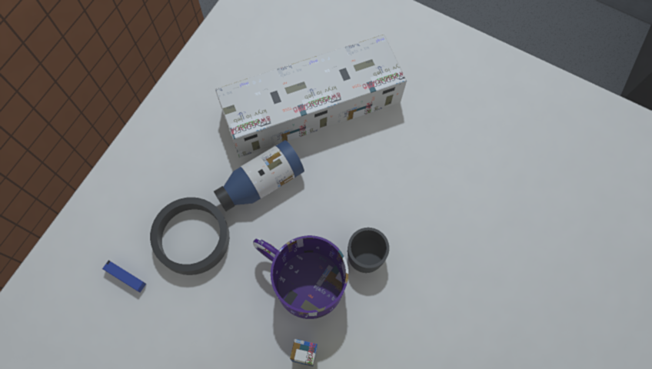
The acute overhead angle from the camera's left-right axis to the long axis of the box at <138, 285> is 30 degrees.
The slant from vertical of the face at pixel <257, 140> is 0 degrees.
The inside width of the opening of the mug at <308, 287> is 8.2 centimeters.
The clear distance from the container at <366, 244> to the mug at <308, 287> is 1.1 centimeters.
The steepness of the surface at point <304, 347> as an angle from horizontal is 0 degrees.
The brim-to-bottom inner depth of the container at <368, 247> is 3.4 centimeters.
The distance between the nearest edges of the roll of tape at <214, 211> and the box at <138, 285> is 3.0 centimeters.
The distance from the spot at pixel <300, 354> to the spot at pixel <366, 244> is 16.8 centimeters.
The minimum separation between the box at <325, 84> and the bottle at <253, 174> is 1.0 centimeters.
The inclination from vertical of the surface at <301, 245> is 1 degree.
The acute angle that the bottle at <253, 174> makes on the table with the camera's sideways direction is 34 degrees.
